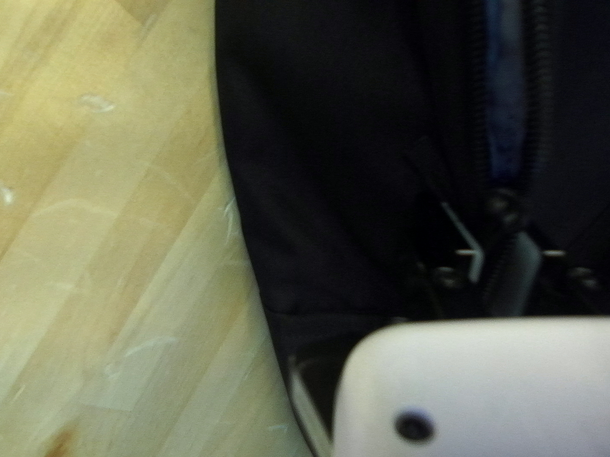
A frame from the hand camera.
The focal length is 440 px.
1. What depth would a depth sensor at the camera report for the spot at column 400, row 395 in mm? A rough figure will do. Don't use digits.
Seventy-eight millimetres.
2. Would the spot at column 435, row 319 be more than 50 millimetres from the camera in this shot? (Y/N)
Y.
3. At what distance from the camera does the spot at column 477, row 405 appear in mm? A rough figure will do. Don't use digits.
Seventy-four millimetres.
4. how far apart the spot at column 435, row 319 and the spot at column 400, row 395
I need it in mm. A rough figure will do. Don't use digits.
Thirty-five millimetres.
